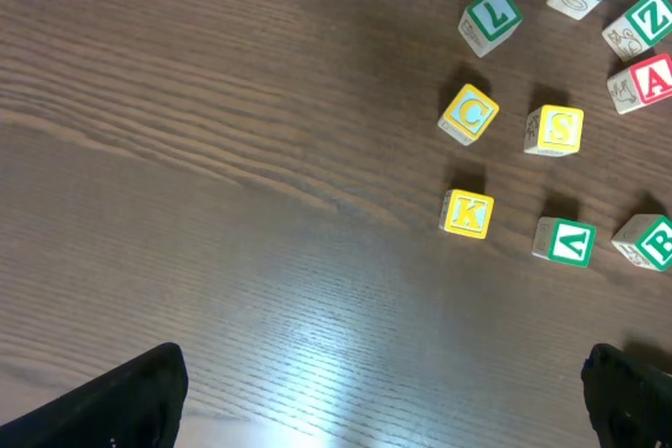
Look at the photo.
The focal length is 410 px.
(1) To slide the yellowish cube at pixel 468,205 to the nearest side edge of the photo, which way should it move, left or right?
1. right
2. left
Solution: 1
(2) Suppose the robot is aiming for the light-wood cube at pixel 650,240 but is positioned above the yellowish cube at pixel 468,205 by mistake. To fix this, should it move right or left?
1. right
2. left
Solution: 1
